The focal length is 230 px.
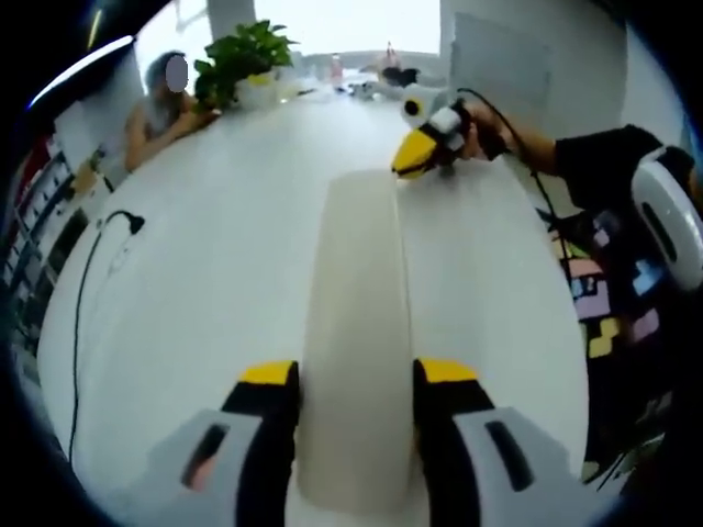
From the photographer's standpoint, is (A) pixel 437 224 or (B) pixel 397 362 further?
(A) pixel 437 224

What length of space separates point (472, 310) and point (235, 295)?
18.6 cm

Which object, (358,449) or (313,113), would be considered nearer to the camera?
(358,449)

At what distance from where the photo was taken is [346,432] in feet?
0.25

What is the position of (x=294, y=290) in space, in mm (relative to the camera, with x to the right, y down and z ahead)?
(-48, 23, 170)

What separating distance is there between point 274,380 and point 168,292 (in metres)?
0.18

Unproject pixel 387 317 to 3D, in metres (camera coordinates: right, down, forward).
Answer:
(0.015, 0.029, 0.112)

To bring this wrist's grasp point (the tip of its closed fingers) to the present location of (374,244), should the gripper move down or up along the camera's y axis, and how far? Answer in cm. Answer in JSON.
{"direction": "up", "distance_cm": 6.0}

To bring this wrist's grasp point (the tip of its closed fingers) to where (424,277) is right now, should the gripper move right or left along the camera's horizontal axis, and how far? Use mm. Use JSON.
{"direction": "right", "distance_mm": 54}

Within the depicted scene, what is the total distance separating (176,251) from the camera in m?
0.21

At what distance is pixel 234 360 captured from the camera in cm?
13.5

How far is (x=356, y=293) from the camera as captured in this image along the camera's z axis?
12.0 centimetres

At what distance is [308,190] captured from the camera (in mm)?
252

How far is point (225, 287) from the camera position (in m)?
0.17

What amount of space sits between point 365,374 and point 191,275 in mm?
196

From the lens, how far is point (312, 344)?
104mm

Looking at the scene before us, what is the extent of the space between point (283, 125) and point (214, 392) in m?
0.52

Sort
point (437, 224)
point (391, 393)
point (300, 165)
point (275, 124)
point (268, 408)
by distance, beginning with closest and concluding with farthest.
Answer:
1. point (268, 408)
2. point (391, 393)
3. point (437, 224)
4. point (300, 165)
5. point (275, 124)

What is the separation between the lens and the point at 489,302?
152 millimetres

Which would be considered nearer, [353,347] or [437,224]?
[353,347]

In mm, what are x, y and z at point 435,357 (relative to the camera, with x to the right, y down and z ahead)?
(50, 62, 132)

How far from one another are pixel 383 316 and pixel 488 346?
0.09 metres

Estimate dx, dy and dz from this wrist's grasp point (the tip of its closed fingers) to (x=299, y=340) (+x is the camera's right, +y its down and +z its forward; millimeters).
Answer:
(-37, 4, 21)

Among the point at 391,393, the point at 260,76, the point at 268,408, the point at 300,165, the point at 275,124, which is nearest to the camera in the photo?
the point at 268,408

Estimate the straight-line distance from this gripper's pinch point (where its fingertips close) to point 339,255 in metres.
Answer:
0.06

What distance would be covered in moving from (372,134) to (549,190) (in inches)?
80.42

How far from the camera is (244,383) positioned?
0.259 feet
